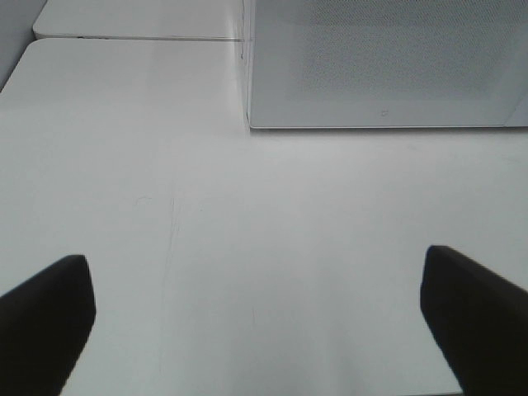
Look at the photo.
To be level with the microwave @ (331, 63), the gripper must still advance 0.364 meters.
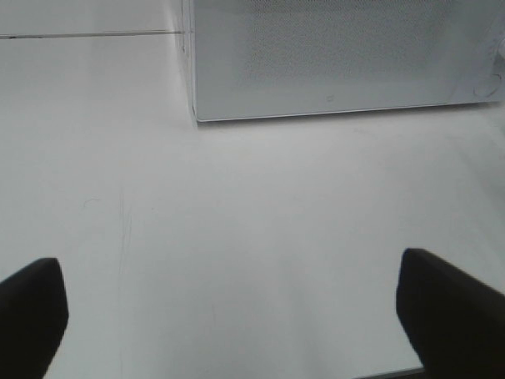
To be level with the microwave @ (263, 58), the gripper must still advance 0.379 meters.
